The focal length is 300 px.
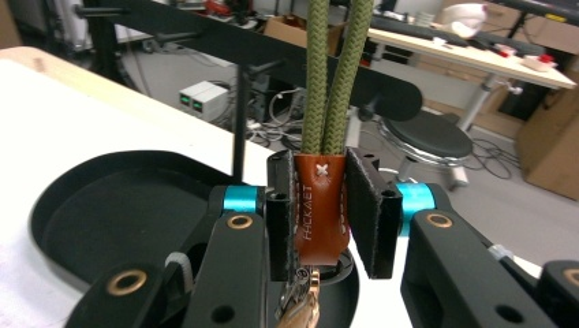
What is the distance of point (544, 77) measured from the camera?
106.2 centimetres

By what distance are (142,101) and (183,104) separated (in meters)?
1.106

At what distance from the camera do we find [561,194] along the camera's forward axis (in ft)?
5.367

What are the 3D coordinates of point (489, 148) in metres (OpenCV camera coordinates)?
(1.350, -0.103, 1.987)

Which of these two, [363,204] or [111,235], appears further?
[111,235]

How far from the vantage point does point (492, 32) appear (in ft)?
5.105

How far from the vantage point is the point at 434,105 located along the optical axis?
5.687 ft

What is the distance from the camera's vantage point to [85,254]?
0.840ft

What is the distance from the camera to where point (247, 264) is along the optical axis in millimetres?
53

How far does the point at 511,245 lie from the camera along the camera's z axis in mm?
1305

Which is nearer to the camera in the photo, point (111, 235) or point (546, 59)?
point (111, 235)

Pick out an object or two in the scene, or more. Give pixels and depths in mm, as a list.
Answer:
- metal clip [298, 301]: 96 mm

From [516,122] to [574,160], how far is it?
0.606 metres

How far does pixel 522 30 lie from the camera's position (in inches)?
56.18

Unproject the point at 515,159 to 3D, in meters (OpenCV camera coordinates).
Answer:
(1.486, -0.029, 1.934)

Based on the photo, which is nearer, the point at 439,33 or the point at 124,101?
the point at 124,101

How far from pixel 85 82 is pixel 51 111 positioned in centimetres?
12.5

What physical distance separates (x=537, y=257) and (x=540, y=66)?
0.799m
